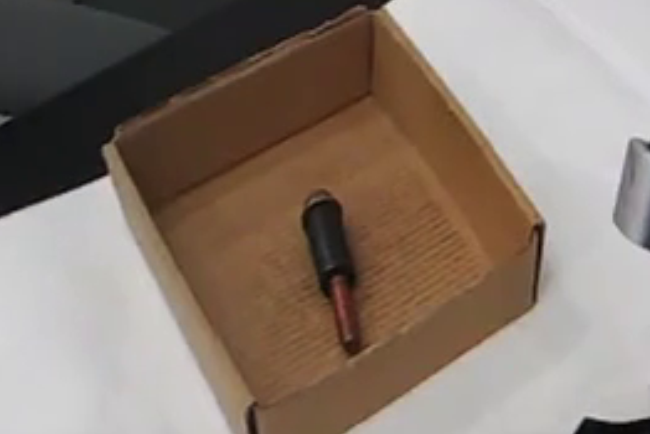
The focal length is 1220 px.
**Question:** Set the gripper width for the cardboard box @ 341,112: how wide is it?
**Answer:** approx. 14 cm

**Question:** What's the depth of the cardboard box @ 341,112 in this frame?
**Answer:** approx. 57 cm

